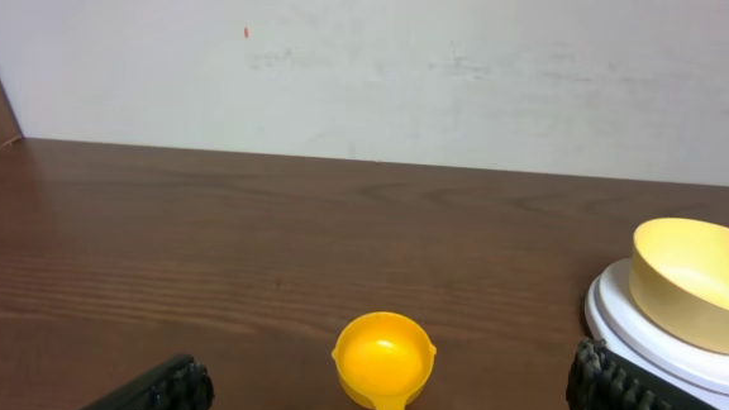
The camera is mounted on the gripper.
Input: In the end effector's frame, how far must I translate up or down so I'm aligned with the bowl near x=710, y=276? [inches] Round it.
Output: 4 down
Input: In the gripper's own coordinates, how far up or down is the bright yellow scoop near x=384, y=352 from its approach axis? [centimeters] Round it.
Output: 13 down
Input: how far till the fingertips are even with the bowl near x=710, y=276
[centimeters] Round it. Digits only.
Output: 21
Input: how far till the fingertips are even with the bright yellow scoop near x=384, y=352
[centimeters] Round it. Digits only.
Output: 15
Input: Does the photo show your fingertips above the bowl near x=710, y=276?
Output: no
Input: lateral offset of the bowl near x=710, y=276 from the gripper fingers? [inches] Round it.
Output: 10 right
